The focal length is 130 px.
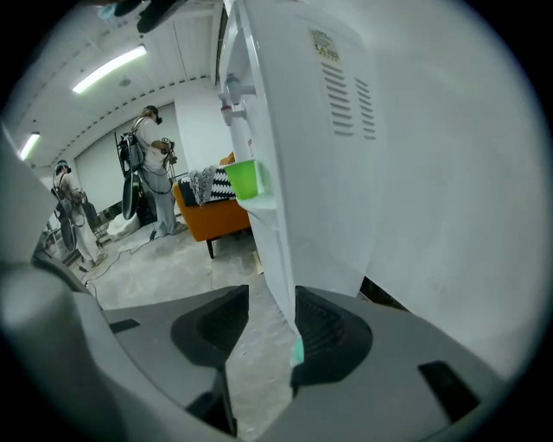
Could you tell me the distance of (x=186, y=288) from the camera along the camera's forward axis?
61.8cm

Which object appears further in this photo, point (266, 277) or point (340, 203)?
point (266, 277)

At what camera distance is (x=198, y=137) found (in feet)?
7.613

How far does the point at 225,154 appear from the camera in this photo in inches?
101.72

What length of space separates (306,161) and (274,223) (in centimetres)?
10.2

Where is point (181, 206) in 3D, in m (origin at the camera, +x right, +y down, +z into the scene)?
(-0.526, -0.101, 0.655)

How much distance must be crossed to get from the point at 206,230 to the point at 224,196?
259 mm

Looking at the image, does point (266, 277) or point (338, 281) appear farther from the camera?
point (266, 277)

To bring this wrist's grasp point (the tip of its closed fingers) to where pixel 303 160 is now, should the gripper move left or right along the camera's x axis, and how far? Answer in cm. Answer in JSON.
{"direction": "right", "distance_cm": 4.4}

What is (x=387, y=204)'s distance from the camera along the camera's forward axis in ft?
0.922

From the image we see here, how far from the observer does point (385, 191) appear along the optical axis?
27.0 cm

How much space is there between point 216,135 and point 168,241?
242.1 centimetres

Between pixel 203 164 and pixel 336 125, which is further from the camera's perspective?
pixel 203 164

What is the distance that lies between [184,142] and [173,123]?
653mm

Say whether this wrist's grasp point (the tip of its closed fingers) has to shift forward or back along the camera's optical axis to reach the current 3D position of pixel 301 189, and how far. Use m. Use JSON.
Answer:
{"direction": "forward", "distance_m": 0.054}

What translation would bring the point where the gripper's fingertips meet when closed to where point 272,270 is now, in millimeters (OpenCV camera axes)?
(4, 74, 237)

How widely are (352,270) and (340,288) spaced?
2.45 inches

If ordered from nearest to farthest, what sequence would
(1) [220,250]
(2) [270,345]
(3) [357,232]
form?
1. (3) [357,232]
2. (2) [270,345]
3. (1) [220,250]

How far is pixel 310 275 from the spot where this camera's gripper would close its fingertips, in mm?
154

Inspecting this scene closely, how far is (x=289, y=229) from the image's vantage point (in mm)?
173

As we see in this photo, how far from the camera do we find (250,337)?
37.9 cm

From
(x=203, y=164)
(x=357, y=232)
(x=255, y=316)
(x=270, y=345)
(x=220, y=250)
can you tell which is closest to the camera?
(x=357, y=232)

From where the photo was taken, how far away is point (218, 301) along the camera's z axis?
2.51 inches

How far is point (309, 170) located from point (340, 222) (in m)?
0.114

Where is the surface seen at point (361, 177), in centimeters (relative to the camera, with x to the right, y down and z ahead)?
(16.2, -8.7, 20.6)

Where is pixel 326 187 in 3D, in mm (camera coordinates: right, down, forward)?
(76, -53, 177)

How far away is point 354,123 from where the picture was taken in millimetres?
162
